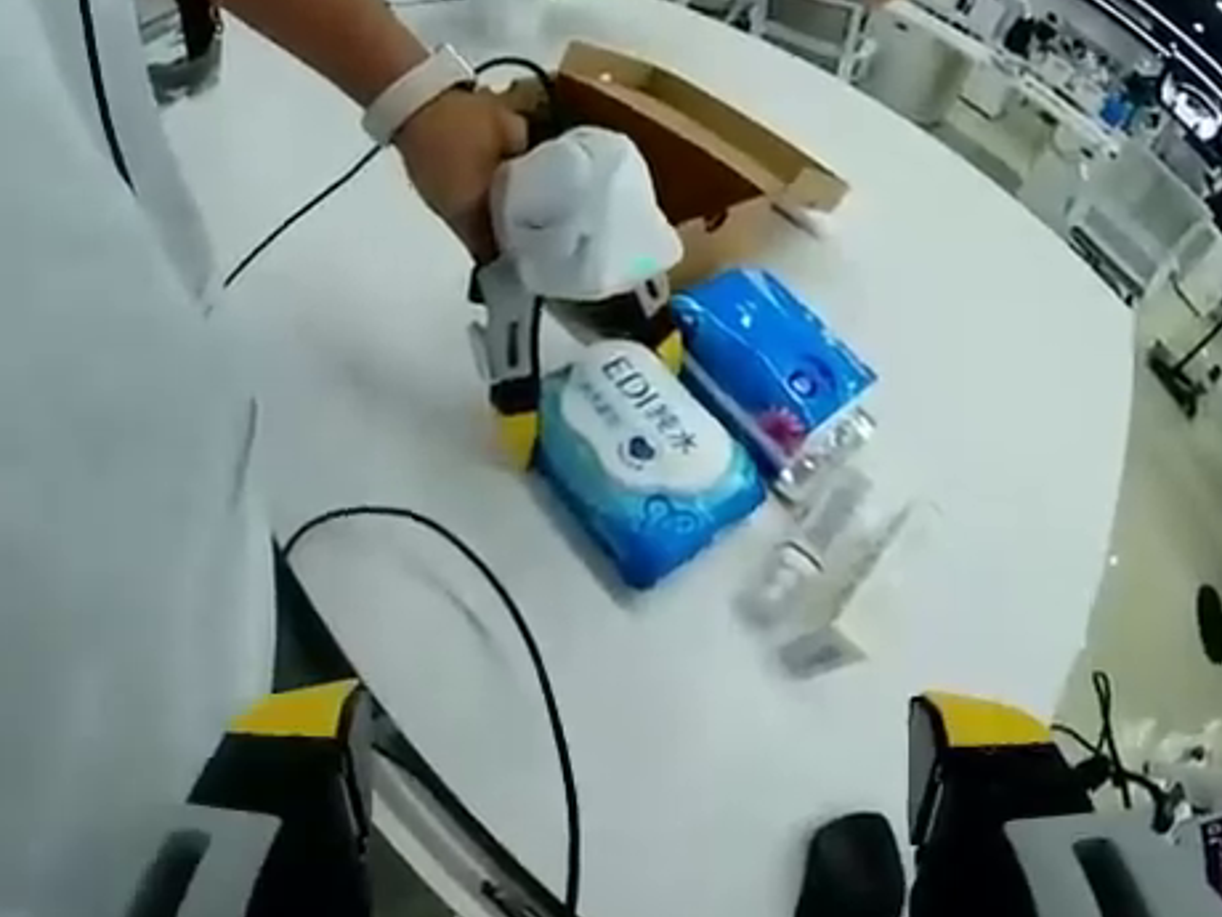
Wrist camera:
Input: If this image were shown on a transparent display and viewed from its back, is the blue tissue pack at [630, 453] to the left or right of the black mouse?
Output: Right
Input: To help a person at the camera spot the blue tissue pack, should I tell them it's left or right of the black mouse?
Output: Left
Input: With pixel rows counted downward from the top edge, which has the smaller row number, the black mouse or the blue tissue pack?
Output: The blue tissue pack
